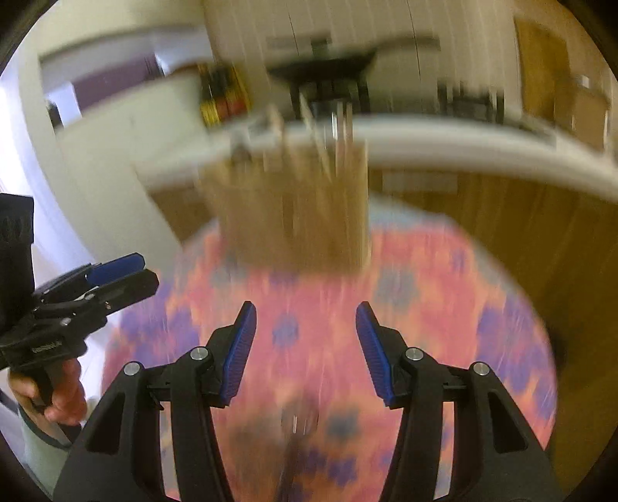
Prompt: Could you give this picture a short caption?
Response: A black and blue gripper reaches over a pink floral cloth in a kitchen, with a box of utensils beyond it.

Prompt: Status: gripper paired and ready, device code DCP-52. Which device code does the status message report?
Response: DCP-52

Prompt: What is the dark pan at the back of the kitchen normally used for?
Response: It is normally used for frying or cooking food on a stove.

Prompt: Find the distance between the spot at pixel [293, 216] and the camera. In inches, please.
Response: 9.2 inches

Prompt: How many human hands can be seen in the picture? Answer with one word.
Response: One

